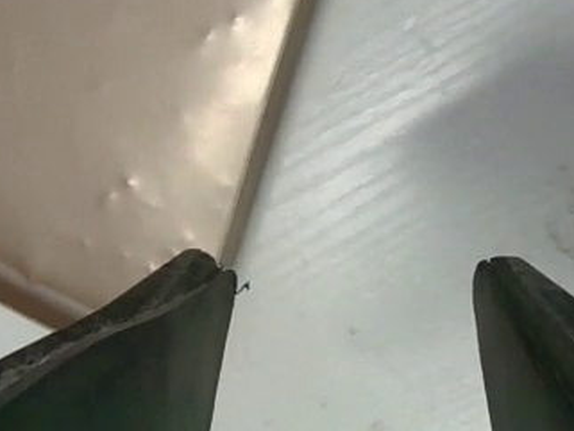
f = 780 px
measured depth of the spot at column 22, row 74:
25.1 cm
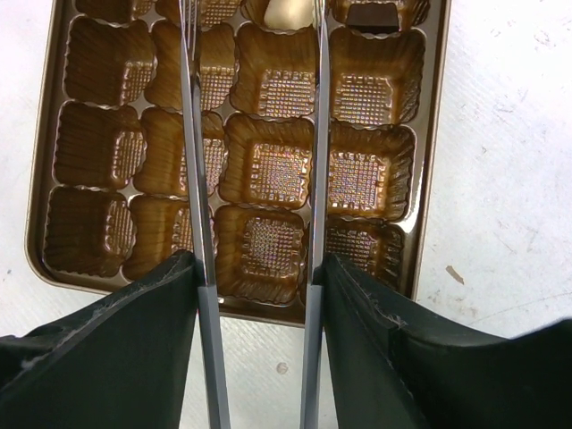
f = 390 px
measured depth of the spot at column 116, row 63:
22.1 cm
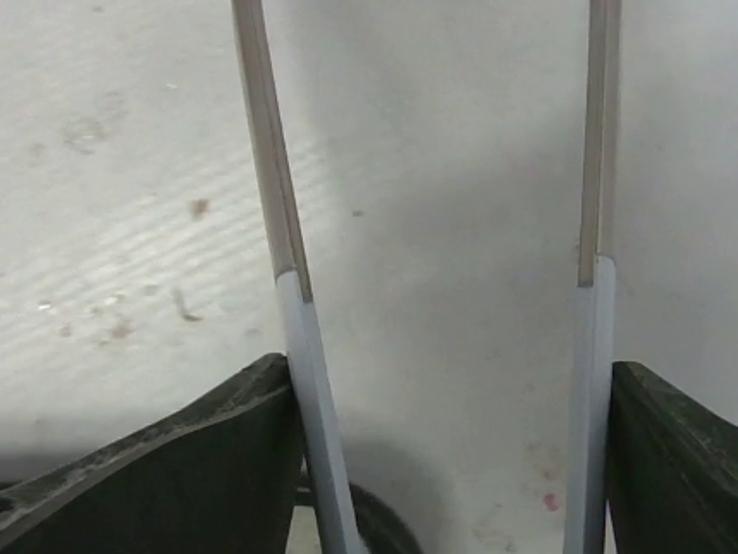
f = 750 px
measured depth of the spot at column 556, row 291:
21.1 cm
